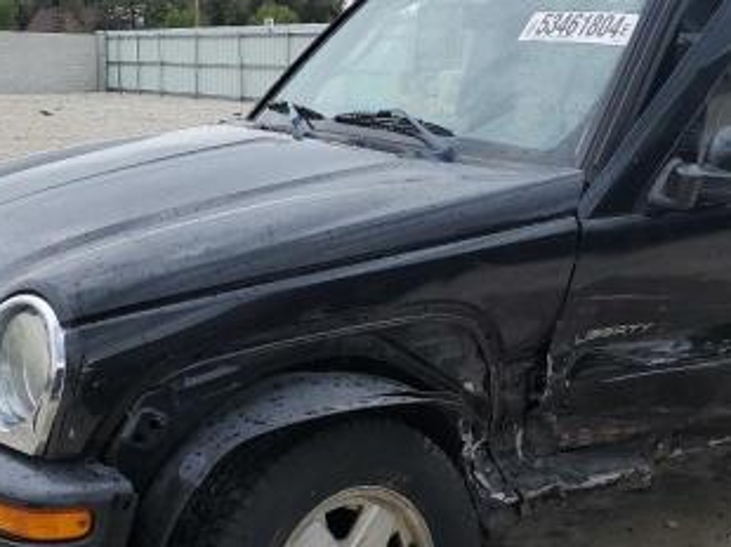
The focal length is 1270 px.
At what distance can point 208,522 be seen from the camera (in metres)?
2.70

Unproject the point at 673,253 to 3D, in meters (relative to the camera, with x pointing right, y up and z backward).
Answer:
(0.81, 0.05, -3.34)

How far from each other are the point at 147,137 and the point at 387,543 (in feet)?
6.05

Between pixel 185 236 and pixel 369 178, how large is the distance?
0.60 meters

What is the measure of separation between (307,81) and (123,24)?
6828 centimetres

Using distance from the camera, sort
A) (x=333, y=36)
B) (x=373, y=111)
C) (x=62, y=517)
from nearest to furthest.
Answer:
1. (x=62, y=517)
2. (x=373, y=111)
3. (x=333, y=36)

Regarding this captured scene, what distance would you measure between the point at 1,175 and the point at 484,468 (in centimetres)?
165

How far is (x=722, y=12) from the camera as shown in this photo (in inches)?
137

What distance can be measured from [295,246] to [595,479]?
1.18 meters

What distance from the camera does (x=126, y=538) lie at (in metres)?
2.58

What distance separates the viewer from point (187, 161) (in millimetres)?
3599

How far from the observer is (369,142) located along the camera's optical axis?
3707 millimetres

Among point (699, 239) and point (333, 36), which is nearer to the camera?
point (699, 239)

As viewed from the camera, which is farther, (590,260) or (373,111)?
(373,111)

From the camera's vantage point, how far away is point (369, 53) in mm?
4275

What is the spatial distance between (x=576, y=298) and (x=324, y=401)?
80 centimetres

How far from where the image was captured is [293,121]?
4.10m

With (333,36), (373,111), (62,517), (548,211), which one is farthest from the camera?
(333,36)

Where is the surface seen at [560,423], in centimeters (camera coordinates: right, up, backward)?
(51, -39, -332)

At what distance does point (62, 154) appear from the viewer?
4.04 meters

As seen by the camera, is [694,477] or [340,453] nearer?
[340,453]

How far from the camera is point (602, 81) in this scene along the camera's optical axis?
11.2 feet

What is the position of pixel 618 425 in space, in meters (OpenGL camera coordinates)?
(0.70, -0.42, -3.45)
